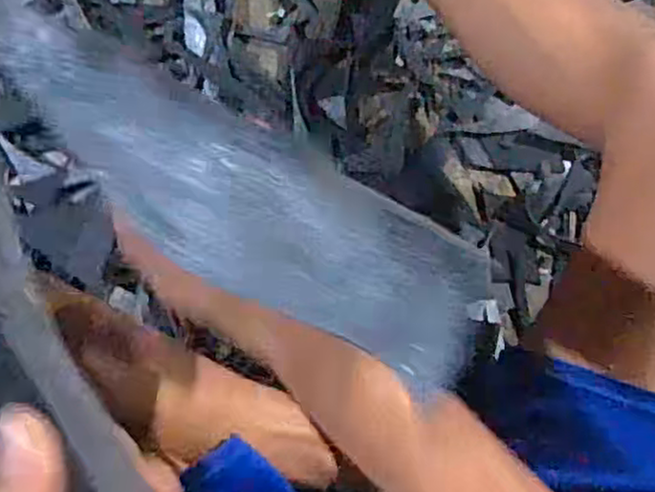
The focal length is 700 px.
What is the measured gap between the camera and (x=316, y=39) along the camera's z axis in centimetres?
59.6

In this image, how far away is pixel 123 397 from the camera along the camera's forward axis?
41.7 cm

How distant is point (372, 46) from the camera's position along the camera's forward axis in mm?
596

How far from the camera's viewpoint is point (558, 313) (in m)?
0.402

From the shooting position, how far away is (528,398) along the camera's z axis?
1.313 feet

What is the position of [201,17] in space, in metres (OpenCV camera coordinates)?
(-0.106, -0.197, 0.591)

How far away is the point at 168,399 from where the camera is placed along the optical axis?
1.419ft

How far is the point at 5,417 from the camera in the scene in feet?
0.821

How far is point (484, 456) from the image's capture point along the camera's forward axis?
0.992ft

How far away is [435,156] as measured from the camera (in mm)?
596

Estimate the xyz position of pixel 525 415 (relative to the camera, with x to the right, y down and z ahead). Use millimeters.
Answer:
(113, 93, 399)
